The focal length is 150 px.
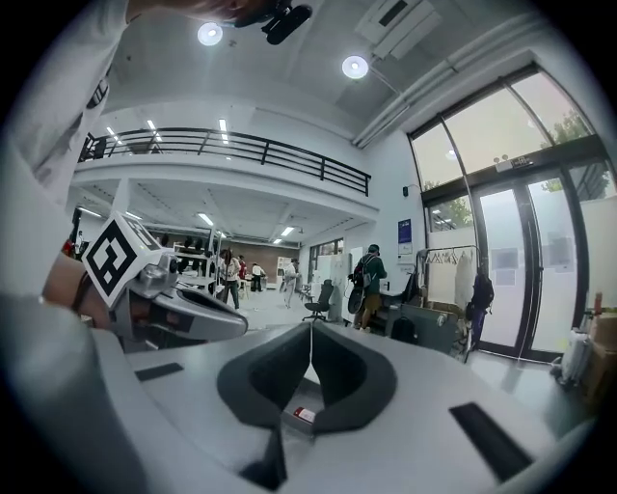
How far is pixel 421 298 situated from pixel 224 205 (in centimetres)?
498.0

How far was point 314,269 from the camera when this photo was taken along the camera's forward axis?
6230mm

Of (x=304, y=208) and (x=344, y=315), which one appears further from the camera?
(x=304, y=208)

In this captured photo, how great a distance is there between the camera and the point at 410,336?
1585mm

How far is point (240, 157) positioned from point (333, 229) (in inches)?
144.92

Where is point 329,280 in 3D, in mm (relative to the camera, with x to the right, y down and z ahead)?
(487, 858, 3975)

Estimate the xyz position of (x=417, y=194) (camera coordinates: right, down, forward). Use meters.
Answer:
(2.143, -1.111, 2.458)

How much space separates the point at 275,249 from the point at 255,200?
339.4 cm

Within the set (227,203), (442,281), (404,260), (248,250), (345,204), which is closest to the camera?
(442,281)

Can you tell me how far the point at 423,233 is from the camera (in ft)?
7.74

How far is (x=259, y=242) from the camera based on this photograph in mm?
6268

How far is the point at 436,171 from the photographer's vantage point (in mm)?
2202

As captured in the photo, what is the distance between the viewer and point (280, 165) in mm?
2765

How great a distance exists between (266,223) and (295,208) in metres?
1.64

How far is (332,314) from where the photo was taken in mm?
3791

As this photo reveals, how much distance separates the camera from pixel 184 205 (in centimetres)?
340.5

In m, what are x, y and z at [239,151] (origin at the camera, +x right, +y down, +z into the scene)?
(-1.503, -2.032, 2.523)

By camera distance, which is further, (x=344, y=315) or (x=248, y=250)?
(x=248, y=250)

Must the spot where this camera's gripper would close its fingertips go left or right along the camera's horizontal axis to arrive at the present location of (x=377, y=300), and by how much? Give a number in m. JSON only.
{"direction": "right", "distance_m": 1.146}

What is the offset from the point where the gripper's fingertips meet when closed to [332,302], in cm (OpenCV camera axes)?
(57.1, 141.4, 376.5)

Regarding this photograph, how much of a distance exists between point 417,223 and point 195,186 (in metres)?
4.22

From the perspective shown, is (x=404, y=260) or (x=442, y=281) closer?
(x=442, y=281)

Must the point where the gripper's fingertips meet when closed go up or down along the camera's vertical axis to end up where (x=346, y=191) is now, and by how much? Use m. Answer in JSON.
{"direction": "up", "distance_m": 1.304}

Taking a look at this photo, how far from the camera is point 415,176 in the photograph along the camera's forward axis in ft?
8.22

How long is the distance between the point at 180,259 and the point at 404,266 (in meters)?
4.42

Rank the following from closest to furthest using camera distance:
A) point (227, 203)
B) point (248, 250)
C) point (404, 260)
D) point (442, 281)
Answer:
point (442, 281) < point (404, 260) < point (227, 203) < point (248, 250)

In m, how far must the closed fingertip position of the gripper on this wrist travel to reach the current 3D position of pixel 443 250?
2.75
